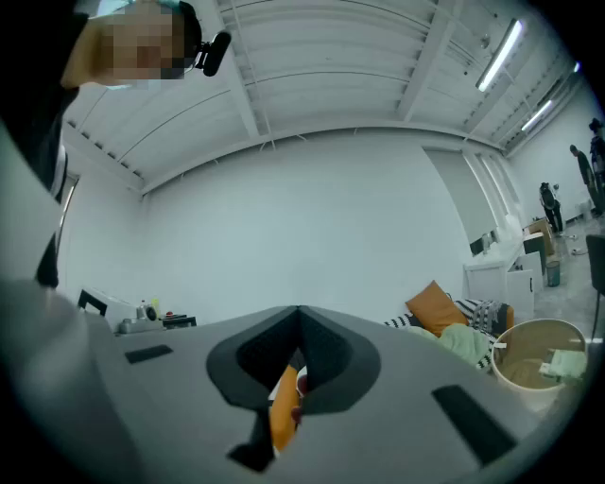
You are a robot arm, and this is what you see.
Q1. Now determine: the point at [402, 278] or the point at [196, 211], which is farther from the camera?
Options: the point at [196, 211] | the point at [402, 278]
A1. the point at [196, 211]

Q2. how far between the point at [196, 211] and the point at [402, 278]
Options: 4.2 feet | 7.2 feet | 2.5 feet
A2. 7.2 feet

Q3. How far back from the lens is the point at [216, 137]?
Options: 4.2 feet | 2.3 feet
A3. 4.2 feet

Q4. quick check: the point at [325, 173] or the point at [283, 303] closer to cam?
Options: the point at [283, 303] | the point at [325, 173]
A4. the point at [283, 303]

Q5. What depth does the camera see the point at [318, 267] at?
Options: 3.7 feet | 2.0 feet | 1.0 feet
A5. 3.7 feet

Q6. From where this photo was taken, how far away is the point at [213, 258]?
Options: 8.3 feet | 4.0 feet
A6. 4.0 feet

